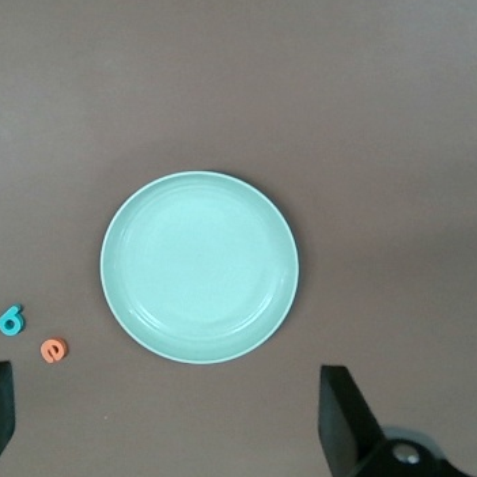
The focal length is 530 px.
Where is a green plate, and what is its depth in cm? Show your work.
Pixel: (197, 257)
Edge pixels: (101, 267), (298, 267)
Size in pixels = 298 - 101 = 197 px
Actual size ~ 19.8 cm
Depth = focal length * actual size / size in pixels = 530 * 19.8 / 197 = 53.3 cm
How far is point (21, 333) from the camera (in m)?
0.571
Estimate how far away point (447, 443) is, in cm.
55.5
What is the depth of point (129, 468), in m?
0.582
